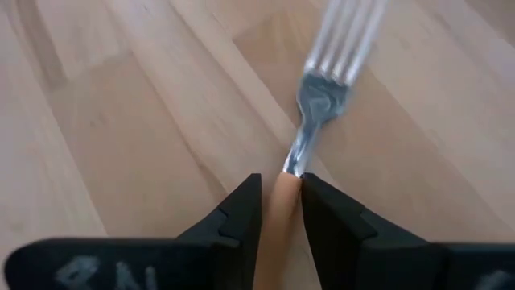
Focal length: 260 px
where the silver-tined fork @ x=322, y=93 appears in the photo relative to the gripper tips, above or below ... above
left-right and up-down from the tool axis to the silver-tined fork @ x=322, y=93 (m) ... right by 0.016, then up by 0.038
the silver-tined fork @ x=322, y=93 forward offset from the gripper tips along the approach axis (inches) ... 0.4
